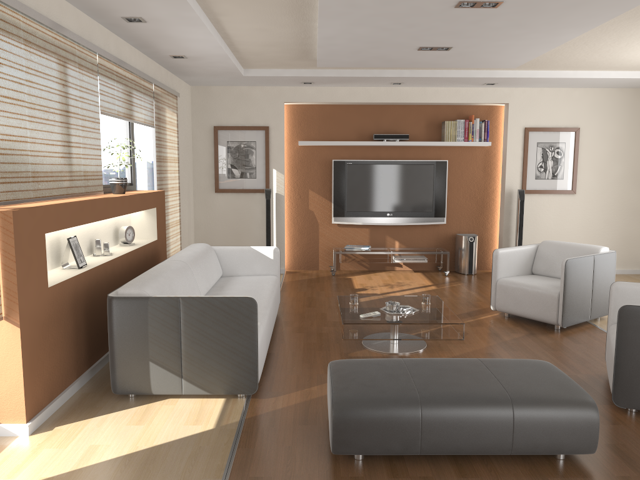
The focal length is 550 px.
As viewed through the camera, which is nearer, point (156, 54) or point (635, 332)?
point (635, 332)

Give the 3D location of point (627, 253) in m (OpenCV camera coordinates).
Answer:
(4.26, 0.19, 7.66)

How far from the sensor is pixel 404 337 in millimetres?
4128

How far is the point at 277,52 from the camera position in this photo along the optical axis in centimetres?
559

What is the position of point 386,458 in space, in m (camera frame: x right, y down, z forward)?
(0.33, 1.08, 2.74)

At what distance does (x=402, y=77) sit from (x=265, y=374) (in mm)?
4171

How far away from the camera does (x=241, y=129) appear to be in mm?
7373

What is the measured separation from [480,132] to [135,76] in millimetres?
4582

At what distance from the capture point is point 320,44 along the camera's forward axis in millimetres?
4889

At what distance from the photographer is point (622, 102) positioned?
740cm

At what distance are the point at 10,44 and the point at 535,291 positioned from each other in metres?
4.41

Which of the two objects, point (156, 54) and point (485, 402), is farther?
point (156, 54)

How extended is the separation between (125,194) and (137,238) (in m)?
0.74

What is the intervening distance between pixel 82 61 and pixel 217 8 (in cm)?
104

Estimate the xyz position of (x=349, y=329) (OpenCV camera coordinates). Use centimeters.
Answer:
(23, 70, 433)

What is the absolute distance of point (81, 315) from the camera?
366cm

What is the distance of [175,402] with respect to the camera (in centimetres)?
339

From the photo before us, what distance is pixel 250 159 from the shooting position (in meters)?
7.44

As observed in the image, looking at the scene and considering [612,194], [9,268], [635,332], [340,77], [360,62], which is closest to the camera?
[9,268]

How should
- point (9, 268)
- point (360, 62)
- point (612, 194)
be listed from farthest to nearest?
point (612, 194)
point (360, 62)
point (9, 268)

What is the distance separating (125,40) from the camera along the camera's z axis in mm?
4773

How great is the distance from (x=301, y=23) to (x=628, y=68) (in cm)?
418

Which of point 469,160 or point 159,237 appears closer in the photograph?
point 159,237
